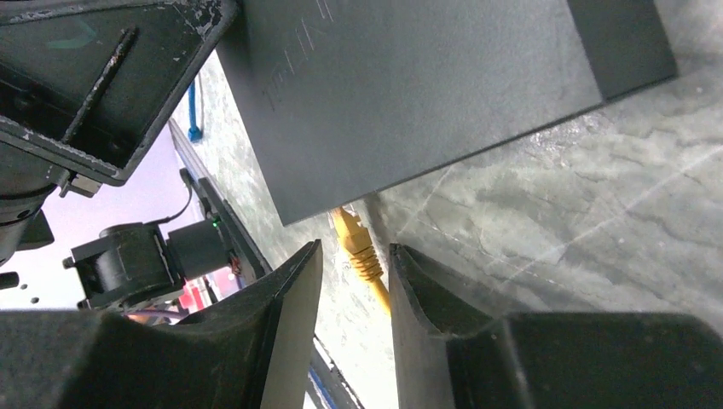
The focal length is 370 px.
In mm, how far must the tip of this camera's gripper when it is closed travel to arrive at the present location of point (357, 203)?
25

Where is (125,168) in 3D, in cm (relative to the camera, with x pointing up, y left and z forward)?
(1.4, 9.8, 14.9)

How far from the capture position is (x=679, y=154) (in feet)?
0.210

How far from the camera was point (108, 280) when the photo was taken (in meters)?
0.356

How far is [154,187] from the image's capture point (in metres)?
0.667

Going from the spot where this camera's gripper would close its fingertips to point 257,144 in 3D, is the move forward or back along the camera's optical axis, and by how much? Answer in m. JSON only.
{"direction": "forward", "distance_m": 0.022}

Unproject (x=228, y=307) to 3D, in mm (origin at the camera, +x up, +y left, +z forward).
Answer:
(-23, 31, 82)

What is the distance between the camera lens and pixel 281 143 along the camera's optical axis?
14.7 centimetres

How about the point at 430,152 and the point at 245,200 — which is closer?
the point at 430,152

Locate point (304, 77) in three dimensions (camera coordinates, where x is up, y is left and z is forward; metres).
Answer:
(0.039, 0.019, 0.113)

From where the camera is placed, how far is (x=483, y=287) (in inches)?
4.58

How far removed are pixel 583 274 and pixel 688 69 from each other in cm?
4.7

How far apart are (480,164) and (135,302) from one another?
0.385 m

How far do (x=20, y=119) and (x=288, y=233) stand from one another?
16.3 cm

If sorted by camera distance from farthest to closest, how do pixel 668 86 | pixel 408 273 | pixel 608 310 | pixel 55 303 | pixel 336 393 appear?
pixel 55 303
pixel 336 393
pixel 408 273
pixel 608 310
pixel 668 86

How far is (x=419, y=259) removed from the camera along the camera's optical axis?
14.1 cm

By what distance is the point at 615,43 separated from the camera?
0.170ft

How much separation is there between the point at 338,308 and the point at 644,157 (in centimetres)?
19.7

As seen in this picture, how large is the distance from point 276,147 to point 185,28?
0.176 ft

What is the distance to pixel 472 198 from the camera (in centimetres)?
10.8

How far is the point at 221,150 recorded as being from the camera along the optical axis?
0.371 meters

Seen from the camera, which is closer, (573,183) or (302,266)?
(573,183)

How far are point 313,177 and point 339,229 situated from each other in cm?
3.1

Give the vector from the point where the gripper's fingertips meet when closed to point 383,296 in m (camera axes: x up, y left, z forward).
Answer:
(-0.021, -0.012, 0.006)

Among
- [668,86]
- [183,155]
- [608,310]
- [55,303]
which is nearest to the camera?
[668,86]

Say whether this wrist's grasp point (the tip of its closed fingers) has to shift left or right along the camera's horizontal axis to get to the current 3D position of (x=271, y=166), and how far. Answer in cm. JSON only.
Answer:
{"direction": "left", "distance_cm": 3.7}
